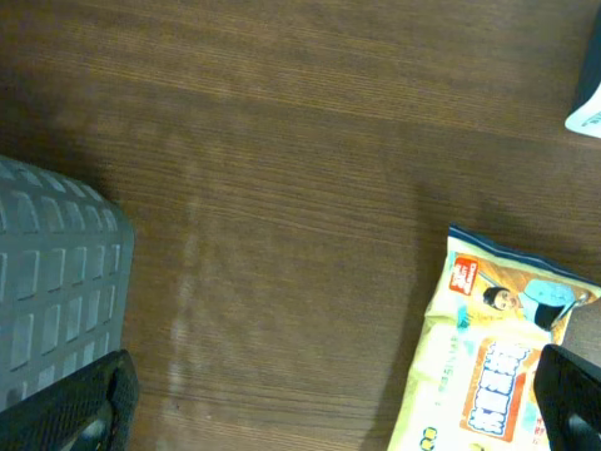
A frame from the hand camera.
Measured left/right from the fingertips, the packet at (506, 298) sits 13 cm right.
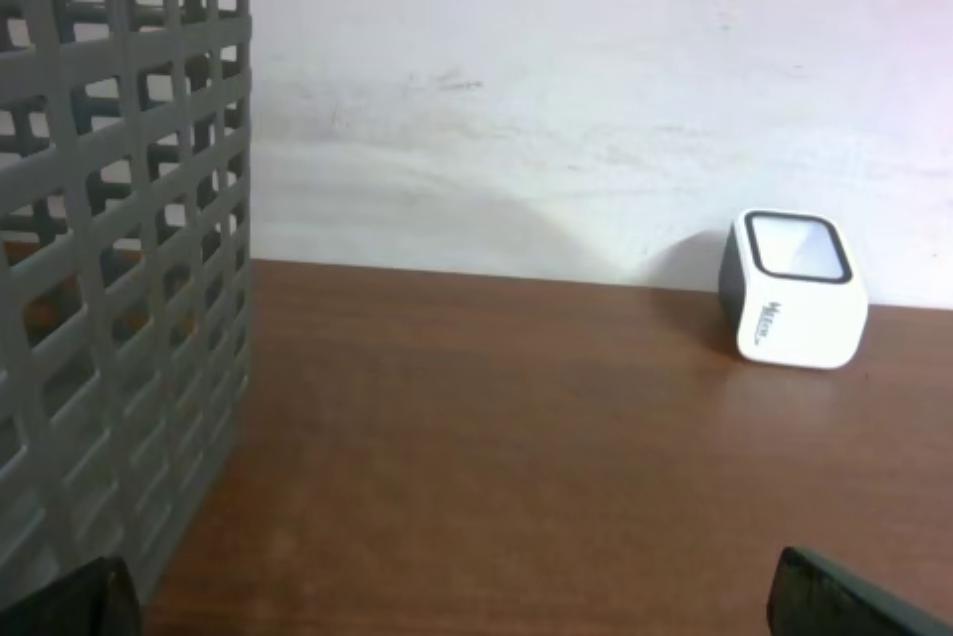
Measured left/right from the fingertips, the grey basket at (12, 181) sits 10 cm left.
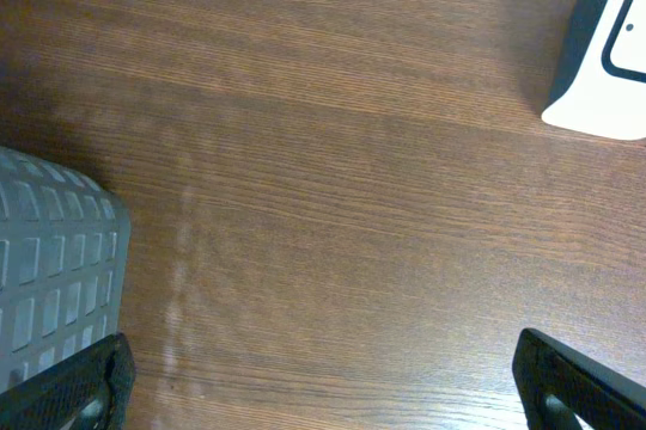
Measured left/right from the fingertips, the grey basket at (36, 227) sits 16 cm left.
